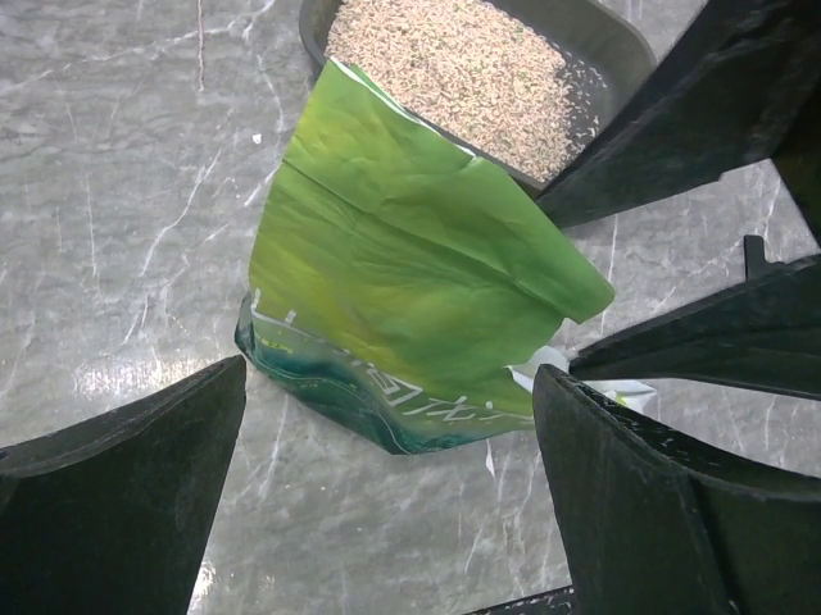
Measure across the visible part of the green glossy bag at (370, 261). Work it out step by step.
Physical span ≈ 12.1 cm
Edge pixels: (268, 198), (527, 358)
Apparent span = sqrt((527 - 268)^2 + (358 - 198)^2) = 304 px
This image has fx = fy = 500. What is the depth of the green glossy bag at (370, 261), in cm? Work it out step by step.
Distance = focal length * physical span / apparent span = 500 * 12.1 / 304 = 19.9 cm
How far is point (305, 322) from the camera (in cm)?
22.5
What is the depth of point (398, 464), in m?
0.425
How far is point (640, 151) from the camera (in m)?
0.143
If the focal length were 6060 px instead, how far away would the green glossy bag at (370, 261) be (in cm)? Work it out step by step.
Distance = focal length * physical span / apparent span = 6060 * 12.1 / 304 = 241.2 cm
